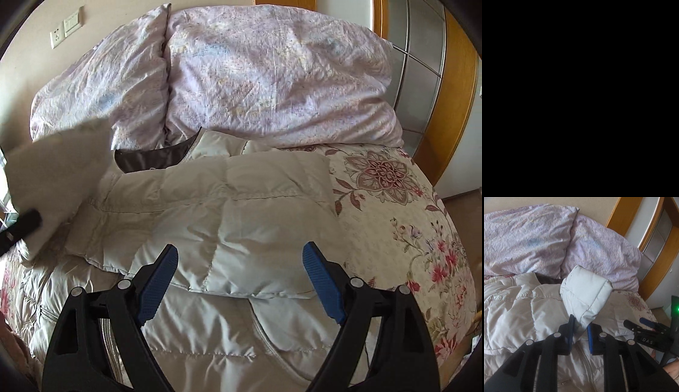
Please tell me the depth of the point at (270, 318) as seen from the camera.
[A] 6.5cm
[B] 3.2cm
[C] 1.5cm
[D] 13.4cm
Answer: D
Please tell me the depth of the flowery bedspread at (391, 210) as seen from the camera.
[A] 23.1cm
[B] 15.3cm
Answer: A
Please tell me the depth of the point at (201, 316) as seen from the camera.
[A] 13.5cm
[B] 3.5cm
[C] 26.3cm
[D] 6.9cm
Answer: A
Please tell me the depth of the jacket at (211, 210) as seen from the camera.
[A] 18.2cm
[B] 12.1cm
[C] 27.3cm
[D] 41.1cm
Answer: A
